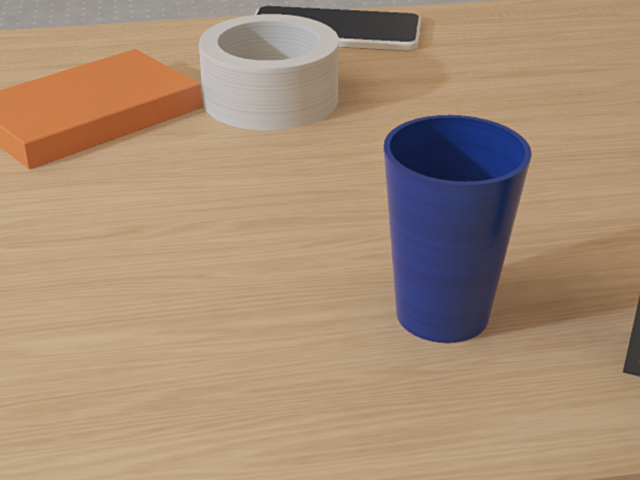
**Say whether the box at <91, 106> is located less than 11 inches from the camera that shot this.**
no

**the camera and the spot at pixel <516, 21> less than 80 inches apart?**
yes

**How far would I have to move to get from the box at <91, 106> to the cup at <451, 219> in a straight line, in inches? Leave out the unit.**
13.2

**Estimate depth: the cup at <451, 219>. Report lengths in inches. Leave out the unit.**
18.7

